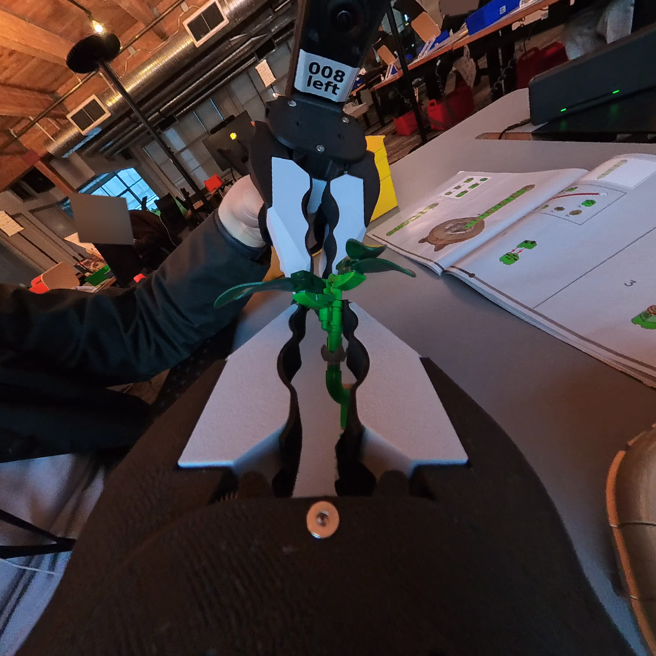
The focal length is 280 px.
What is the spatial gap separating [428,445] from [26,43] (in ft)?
19.830

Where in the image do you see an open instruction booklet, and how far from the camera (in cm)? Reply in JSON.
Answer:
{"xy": [532, 248], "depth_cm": 22.5}

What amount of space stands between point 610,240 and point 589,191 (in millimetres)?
59

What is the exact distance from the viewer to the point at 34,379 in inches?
11.72

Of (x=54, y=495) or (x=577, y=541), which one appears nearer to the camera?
(x=577, y=541)

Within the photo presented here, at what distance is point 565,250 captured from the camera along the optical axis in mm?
211

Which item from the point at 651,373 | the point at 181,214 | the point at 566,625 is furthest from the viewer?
the point at 181,214

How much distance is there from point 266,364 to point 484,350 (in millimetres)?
167

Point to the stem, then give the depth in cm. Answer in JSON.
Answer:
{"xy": [333, 319], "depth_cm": 13.0}

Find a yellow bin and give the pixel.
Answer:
[381,177]

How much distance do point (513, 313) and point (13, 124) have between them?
24.679 feet

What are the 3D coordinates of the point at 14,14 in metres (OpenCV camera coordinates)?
(-3.645, -3.645, 3.201)

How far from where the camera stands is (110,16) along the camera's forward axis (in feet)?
13.073

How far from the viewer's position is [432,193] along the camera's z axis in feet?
1.392

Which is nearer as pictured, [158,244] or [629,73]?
[629,73]

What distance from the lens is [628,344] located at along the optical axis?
15.4 cm

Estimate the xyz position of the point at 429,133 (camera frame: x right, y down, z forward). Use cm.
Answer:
(125.5, -239.4, 338.7)

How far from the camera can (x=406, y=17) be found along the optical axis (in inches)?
128.09

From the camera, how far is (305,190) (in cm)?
17.7

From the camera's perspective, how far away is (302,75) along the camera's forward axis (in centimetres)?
18.5
